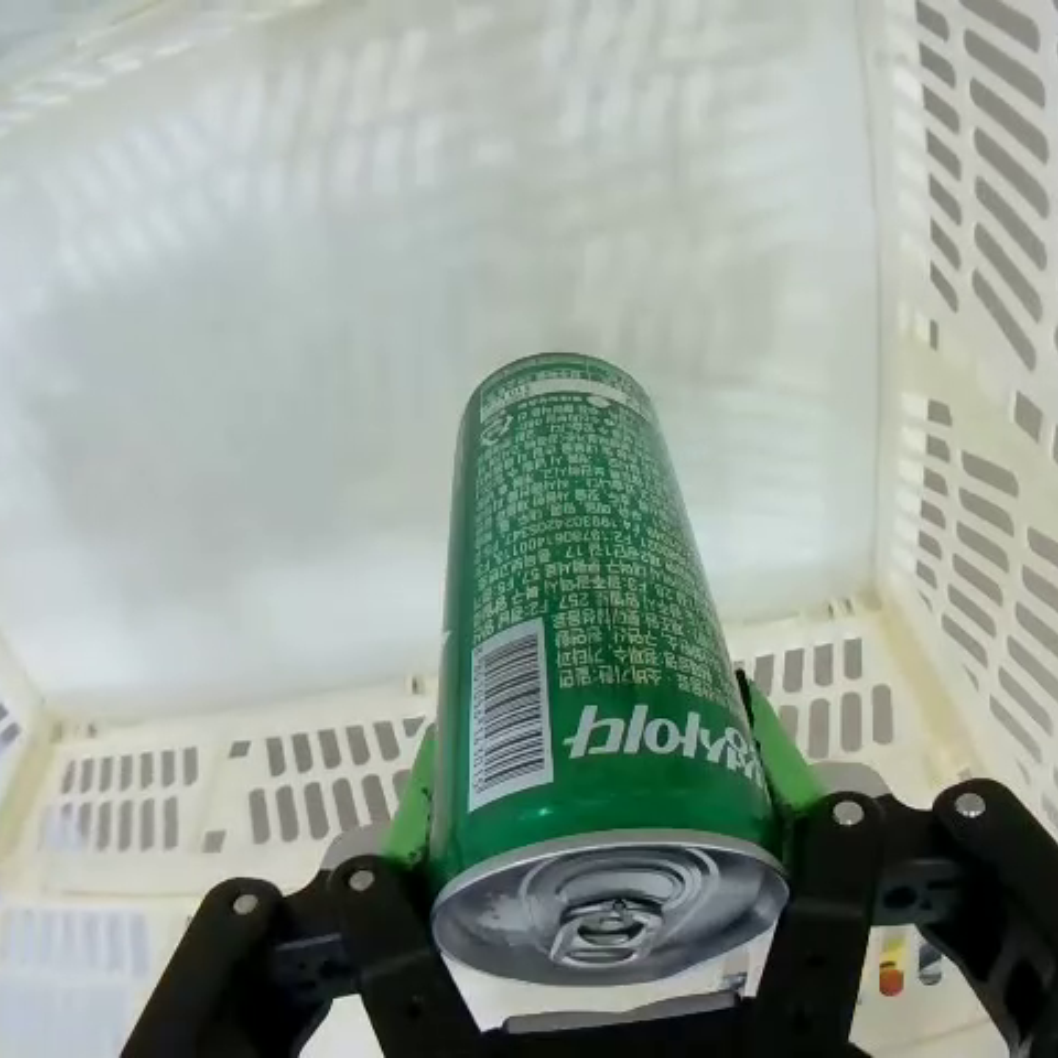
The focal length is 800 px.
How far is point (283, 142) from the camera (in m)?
0.191
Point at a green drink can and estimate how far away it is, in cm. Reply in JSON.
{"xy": [591, 662], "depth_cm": 11.6}
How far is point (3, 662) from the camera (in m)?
0.288
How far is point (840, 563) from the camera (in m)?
0.280
